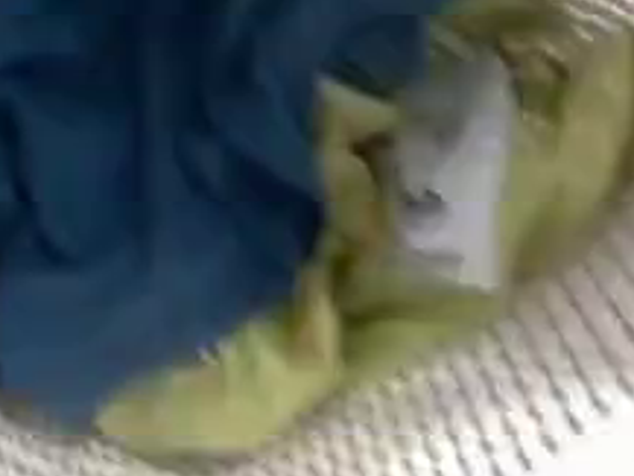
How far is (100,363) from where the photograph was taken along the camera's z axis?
17.40 inches

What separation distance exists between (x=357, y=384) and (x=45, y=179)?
0.587 feet

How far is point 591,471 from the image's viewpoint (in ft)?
1.188

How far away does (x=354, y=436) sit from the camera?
45.7cm

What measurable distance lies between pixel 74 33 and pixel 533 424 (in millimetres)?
238

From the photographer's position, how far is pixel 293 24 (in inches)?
15.31

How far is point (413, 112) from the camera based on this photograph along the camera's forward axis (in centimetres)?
43.3

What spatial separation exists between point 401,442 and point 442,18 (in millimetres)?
188

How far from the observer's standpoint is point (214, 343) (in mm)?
448

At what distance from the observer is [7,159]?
1.240ft

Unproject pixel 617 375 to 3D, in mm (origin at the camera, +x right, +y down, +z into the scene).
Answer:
(113, 53, 375)

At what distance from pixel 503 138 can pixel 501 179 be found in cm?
1.6

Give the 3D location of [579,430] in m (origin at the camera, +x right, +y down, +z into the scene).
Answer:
(0.100, 0.074, 0.376)

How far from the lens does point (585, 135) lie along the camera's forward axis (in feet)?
1.222

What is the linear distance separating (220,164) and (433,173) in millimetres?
87

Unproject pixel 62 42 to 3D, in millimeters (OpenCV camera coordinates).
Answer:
(-98, -75, 371)

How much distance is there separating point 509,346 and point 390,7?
5.95 inches

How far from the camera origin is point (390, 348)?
45.4cm
